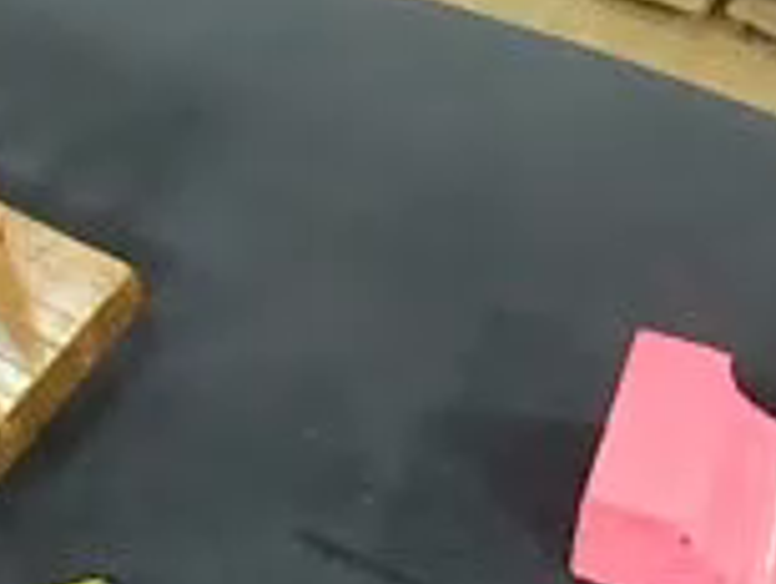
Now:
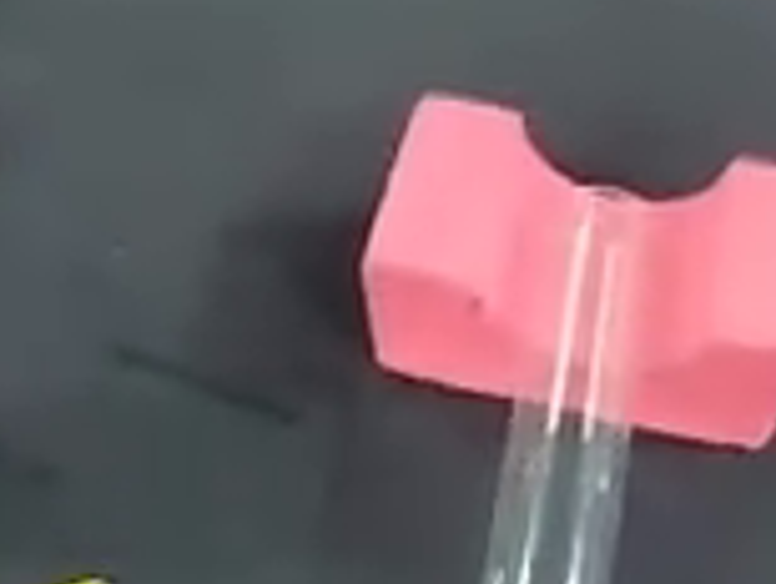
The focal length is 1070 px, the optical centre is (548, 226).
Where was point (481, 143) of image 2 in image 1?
[694, 386]
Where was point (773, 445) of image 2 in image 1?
out of view
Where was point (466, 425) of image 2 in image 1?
out of view
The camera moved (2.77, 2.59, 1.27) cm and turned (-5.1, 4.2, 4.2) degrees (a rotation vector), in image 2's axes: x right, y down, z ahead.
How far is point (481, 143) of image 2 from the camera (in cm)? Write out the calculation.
Match in image 1: (694, 386)
Lens distortion: small
With the camera's turn undone = (694, 386) rotated by (5.1, -4.2, -4.2) degrees = (621, 281)
Disparity in x = 621 - 481 = 140 px
Pixels from centre = 621 - 548 = 73 px
Depth = (focal length * move right - pixels from centre * move ahead) / disparity = (1070 * 2.77 - 73 * 1.27) / 140 = (2963.9 - 92.71) / 140 = 2871.19 / 140 = 20.5 cm
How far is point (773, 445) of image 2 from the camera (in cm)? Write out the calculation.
Match in image 1: out of view, so can't triangulate
Depth by eye: about 21.2 cm
